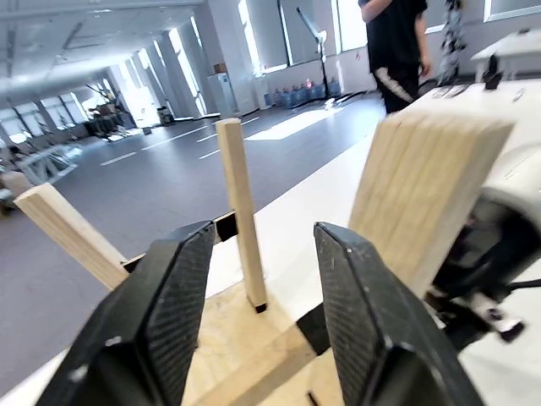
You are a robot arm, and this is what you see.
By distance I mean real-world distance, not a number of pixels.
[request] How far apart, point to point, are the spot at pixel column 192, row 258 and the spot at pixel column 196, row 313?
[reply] 0.7 inches
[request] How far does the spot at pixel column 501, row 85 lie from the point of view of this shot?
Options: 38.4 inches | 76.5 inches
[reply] 38.4 inches
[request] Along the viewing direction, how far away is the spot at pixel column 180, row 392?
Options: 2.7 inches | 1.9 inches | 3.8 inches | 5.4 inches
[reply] 2.7 inches
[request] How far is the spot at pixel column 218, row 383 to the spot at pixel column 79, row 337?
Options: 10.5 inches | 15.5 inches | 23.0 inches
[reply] 10.5 inches
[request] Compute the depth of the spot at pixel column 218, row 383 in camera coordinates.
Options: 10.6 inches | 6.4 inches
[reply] 10.6 inches
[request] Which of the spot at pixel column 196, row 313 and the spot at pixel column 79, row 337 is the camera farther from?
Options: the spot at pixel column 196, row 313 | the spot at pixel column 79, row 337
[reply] the spot at pixel column 196, row 313
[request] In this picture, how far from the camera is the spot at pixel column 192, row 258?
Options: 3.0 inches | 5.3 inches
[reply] 3.0 inches
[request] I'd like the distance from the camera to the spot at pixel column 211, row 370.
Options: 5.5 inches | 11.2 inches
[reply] 11.2 inches
